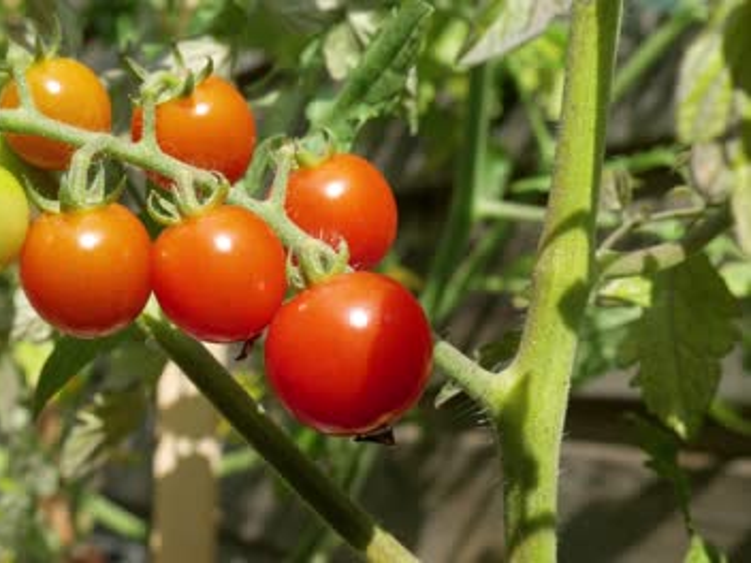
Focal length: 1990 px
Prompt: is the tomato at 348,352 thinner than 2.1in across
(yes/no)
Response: yes

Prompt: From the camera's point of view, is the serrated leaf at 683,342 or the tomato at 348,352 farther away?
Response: the serrated leaf

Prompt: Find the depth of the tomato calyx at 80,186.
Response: 13in

